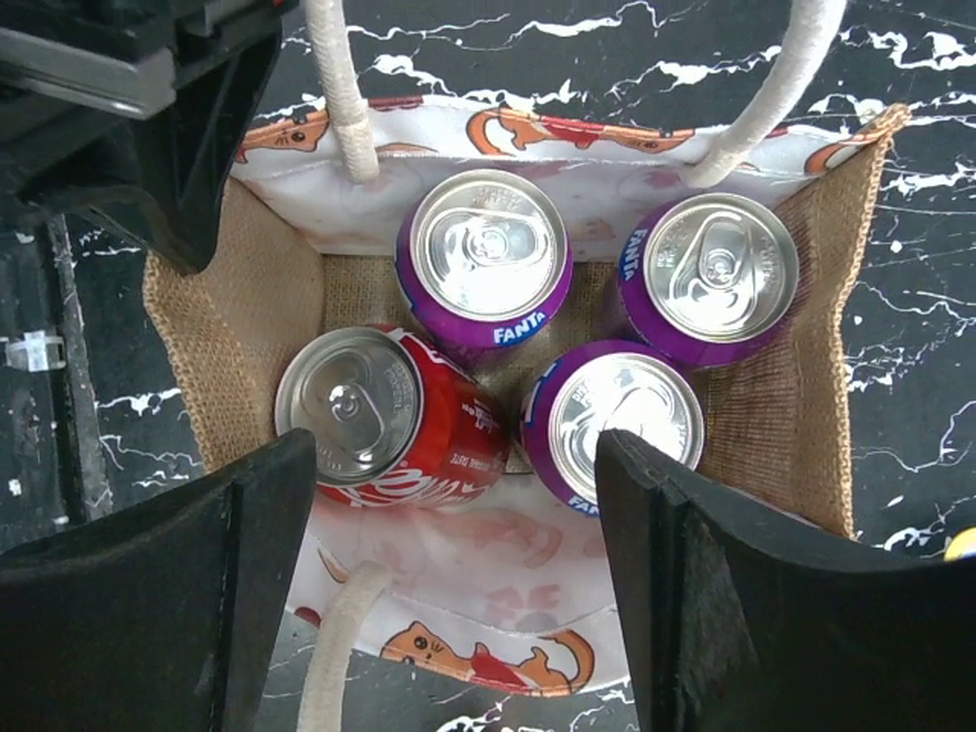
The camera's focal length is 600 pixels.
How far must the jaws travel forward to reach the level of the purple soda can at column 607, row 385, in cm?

4.3cm.

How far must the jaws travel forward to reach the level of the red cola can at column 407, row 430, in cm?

2.8cm.

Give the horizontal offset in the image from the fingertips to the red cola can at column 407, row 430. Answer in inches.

Left 0.7in.

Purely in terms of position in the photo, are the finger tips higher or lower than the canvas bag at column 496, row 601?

Higher.

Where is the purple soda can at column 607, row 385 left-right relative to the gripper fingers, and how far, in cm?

Right 4.9cm.

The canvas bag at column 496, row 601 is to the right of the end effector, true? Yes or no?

Yes.

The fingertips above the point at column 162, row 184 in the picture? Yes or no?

No.

